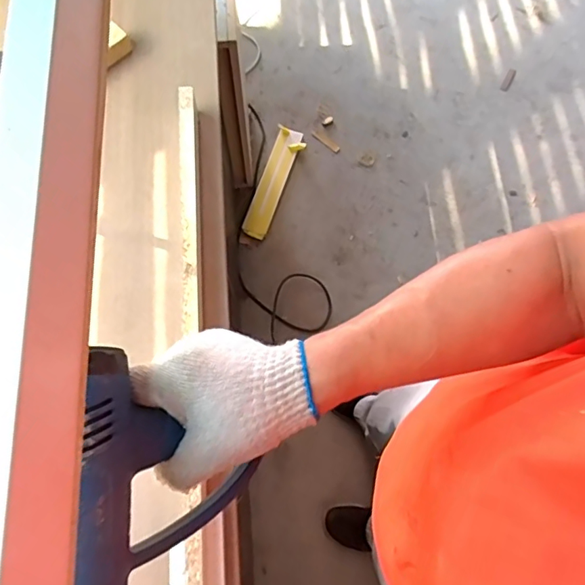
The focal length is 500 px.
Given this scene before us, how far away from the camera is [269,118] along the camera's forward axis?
1.68 m

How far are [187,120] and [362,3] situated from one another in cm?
158.0

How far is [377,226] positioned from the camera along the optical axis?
1.56m

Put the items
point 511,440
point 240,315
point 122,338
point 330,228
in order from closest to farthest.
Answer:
point 511,440 < point 122,338 < point 240,315 < point 330,228

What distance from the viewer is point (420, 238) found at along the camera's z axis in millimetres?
1575

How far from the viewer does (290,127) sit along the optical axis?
5.466 feet

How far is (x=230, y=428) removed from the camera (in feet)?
1.06

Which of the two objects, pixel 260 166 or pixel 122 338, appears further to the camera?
pixel 260 166

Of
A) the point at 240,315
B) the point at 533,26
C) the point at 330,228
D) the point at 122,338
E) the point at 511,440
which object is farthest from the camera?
the point at 533,26

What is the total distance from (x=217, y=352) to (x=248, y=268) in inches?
45.41

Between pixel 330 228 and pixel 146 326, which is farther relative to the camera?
pixel 330 228

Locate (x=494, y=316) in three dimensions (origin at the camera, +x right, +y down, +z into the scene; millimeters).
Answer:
(142, 17, 354)

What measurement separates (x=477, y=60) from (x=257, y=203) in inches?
38.31

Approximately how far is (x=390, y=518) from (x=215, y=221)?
1.361 ft

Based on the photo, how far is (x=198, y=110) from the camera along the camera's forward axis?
2.396 feet

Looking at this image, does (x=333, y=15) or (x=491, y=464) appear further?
(x=333, y=15)

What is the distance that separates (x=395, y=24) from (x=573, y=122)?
736 mm

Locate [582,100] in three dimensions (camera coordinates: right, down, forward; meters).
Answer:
(0.990, -0.655, 1.718)

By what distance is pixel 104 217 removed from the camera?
67.9cm

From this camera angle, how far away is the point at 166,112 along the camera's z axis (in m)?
0.73

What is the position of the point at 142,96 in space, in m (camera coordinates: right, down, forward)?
(-0.220, -0.287, 0.738)

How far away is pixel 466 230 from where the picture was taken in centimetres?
158.6
